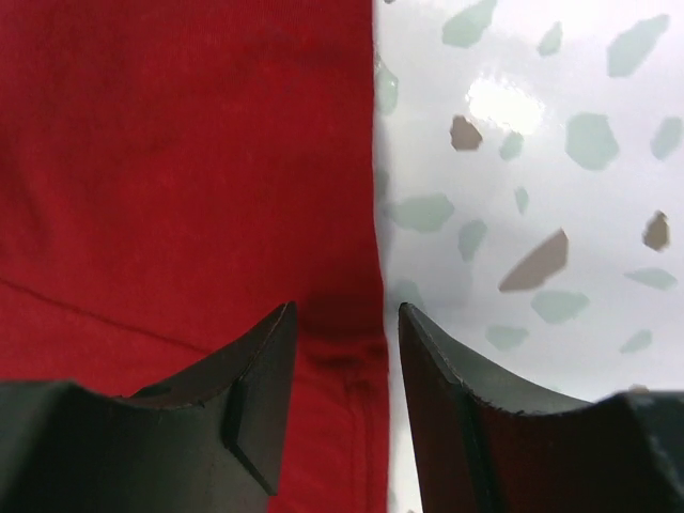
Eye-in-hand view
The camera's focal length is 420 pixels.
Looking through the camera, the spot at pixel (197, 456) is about 5.6 cm away.
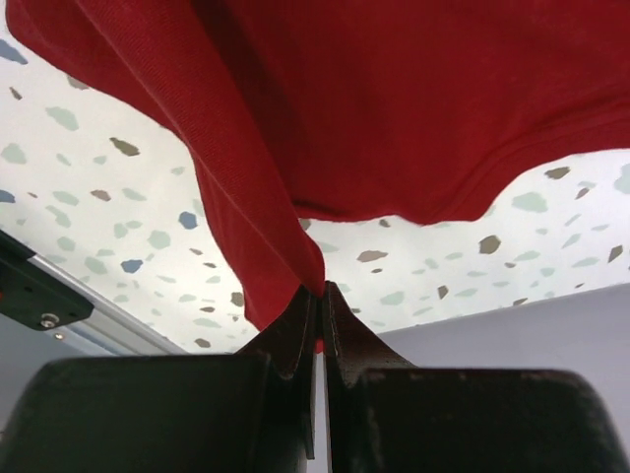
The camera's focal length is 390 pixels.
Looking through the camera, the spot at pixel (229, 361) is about 3.4 cm away.
